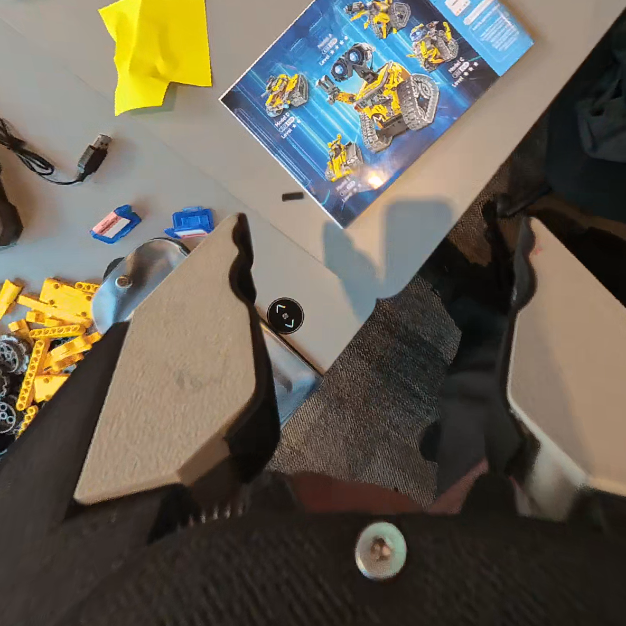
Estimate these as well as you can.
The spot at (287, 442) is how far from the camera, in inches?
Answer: 47.9
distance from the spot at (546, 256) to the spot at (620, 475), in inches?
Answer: 2.2
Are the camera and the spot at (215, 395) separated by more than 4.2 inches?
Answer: No
